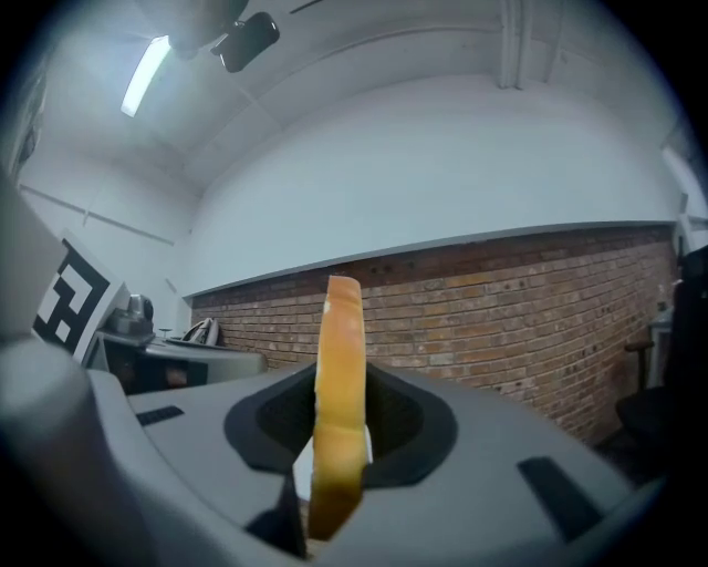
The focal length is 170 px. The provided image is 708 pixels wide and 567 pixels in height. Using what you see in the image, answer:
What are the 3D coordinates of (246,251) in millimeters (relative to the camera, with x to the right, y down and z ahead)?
(-739, -220, 1068)

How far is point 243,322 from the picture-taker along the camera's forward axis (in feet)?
3.791

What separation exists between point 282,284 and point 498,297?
121.8 centimetres

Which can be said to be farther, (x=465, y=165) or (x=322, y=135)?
(x=322, y=135)

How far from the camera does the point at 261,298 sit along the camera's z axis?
112.3 cm

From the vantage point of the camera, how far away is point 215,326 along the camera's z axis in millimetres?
1161

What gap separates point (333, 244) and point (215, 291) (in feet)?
4.639

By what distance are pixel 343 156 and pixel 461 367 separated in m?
1.331

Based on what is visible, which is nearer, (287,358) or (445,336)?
(445,336)

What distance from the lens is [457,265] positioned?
28.21 inches

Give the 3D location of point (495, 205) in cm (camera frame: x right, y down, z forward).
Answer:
(64.4, -34.6, 57.1)

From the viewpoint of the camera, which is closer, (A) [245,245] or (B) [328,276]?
(B) [328,276]

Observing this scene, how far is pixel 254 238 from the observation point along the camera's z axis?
1055 millimetres

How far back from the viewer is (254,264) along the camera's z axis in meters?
1.007

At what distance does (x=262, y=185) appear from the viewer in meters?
1.162

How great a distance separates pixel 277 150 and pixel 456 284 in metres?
1.763

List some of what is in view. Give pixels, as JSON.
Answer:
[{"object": "bread", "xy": [340, 378]}]

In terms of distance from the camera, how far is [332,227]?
0.838 meters
